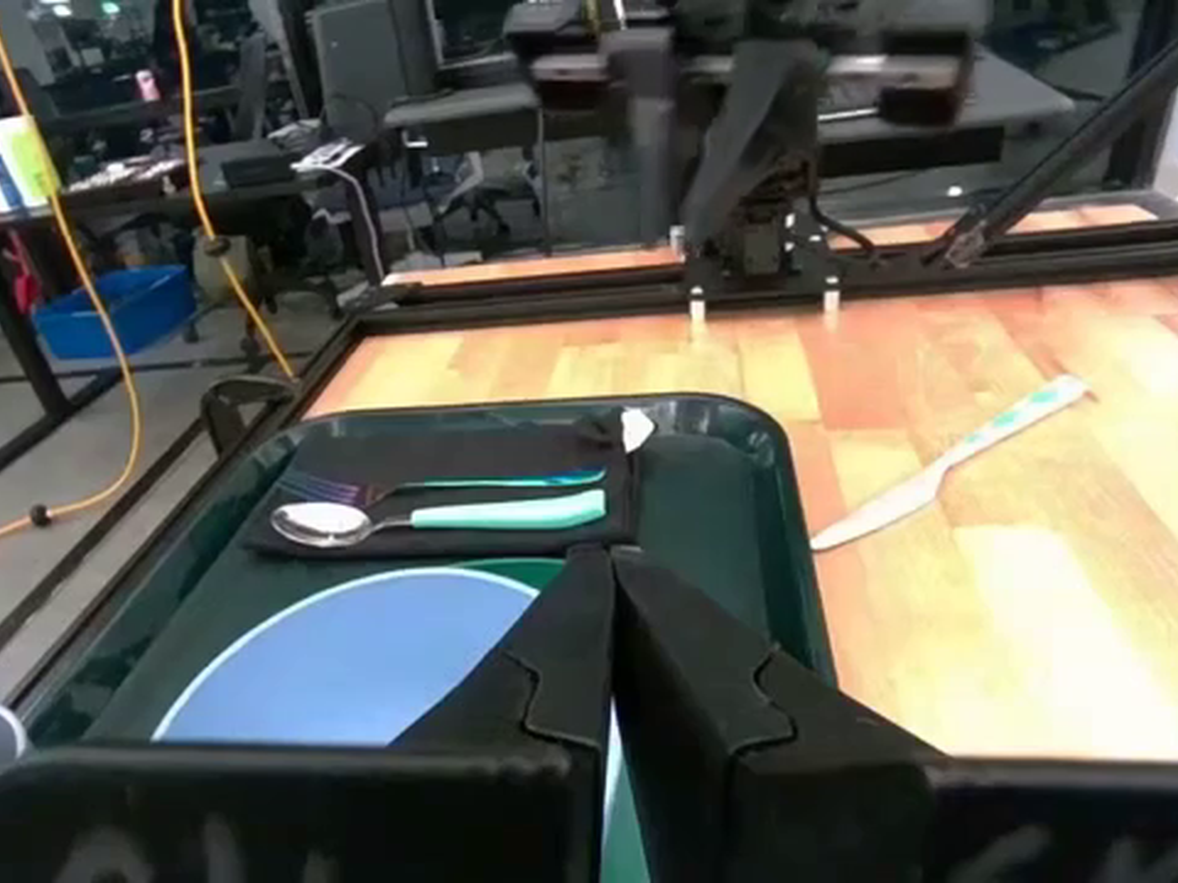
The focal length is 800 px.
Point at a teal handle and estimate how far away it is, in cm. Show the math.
Location: (555, 513)
Endpoints: (418, 527), (603, 506)
Size in pixels = √((603 - 418)² + (527 - 506)²) = 186 px
Physical size ≈ 11.1 cm
Depth = focal length × physical size / size in pixels = 800 × 11.1 / 186 = 47.7 cm
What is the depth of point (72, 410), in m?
2.903
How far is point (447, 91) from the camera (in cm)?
105.5
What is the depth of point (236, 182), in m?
1.906
